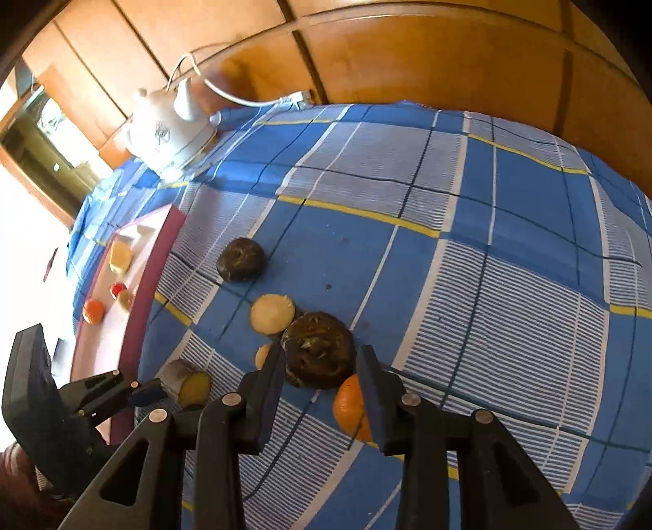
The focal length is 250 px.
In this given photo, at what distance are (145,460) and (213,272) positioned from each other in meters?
0.207

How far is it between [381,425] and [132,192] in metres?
0.644

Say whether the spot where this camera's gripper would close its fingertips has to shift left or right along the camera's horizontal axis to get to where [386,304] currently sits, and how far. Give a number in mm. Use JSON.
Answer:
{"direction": "right", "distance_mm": 44}

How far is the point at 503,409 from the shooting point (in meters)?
0.112

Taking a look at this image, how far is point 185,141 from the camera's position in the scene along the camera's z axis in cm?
33.4

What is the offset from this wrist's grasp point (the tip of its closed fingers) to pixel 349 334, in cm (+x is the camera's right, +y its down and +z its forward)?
(1.7, -0.6, 2.3)

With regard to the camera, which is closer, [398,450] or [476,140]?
[398,450]

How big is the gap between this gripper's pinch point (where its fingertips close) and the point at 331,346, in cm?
1.5

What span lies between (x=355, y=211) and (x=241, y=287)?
12.1 cm

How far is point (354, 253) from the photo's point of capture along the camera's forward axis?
0.195 metres

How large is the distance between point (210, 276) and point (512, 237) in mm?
277

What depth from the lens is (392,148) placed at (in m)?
0.236

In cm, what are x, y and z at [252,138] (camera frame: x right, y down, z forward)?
(-10.5, -22.5, 32.8)

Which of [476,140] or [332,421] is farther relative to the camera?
[476,140]

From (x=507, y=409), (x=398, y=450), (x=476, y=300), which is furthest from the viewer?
(x=476, y=300)

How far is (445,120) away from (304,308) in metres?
0.280

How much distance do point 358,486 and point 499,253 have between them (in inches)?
7.57

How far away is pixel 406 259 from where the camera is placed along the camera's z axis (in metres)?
0.179

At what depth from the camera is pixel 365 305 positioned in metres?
0.174

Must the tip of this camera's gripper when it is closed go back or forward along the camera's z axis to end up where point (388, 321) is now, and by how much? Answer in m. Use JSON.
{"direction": "forward", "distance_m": 0.035}

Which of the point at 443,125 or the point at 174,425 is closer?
the point at 174,425

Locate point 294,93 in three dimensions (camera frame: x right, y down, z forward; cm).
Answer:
(-4.5, -32.1, 33.0)

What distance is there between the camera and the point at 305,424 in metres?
0.148

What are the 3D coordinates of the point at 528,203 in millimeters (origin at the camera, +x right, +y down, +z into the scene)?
(190, -75, 162)

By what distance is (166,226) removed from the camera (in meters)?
0.253

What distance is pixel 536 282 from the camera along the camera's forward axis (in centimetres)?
13.6

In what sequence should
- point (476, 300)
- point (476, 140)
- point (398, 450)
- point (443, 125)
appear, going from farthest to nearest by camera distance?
point (443, 125), point (476, 140), point (476, 300), point (398, 450)
